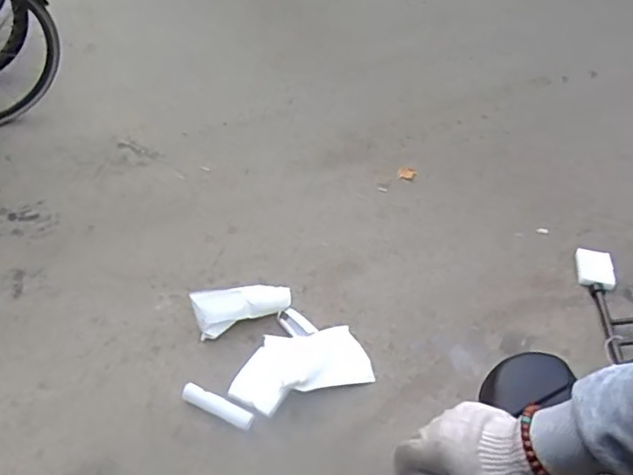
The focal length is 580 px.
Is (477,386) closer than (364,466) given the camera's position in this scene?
No

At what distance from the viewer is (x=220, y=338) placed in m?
1.770

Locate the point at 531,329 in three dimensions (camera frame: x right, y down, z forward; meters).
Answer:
(0.689, 0.294, 1.883)

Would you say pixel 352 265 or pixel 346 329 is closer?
pixel 346 329

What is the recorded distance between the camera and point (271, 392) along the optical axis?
1595 mm

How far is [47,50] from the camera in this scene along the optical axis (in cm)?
242.2

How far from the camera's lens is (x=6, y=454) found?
148.4 cm

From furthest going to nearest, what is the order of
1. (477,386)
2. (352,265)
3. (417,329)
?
(352,265), (417,329), (477,386)

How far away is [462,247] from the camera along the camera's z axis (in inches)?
82.47

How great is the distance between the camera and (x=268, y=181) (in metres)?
2.311

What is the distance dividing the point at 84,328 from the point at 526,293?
1440 millimetres

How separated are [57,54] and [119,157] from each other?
537 millimetres

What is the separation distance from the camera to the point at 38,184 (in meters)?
2.213

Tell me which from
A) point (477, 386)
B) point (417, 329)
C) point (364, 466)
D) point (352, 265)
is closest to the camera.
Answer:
point (364, 466)

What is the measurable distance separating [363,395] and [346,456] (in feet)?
0.587

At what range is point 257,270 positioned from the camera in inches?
78.48

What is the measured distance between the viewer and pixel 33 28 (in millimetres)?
2408

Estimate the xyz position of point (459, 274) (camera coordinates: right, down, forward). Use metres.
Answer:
(0.495, 0.130, 2.029)

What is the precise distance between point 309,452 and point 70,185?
138.8 centimetres

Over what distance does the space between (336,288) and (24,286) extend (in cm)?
100.3

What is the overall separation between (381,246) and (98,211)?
3.440 ft

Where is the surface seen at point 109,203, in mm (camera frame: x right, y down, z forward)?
(-776, -126, 2181)
